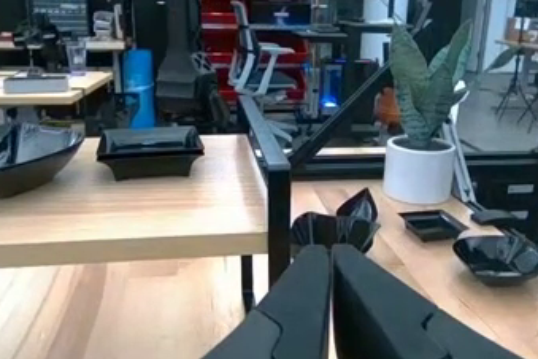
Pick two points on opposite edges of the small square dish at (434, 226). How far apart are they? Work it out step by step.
Real span ≈ 6.7 cm
Opposite edges: (406, 228), (460, 223)
Span in pixels = √((460 − 406)² + (228 − 223)²) = 54 px
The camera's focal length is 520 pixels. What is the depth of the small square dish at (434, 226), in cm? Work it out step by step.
Depth = focal length × real span / span in pixels = 520 × 6.7 / 54 = 64.5 cm
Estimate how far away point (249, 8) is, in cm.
358.2
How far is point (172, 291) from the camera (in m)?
0.487
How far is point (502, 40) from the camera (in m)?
3.994
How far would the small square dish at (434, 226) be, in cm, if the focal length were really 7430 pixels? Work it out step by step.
Depth = focal length × real span / span in pixels = 7430 × 6.7 / 54 = 921.9 cm
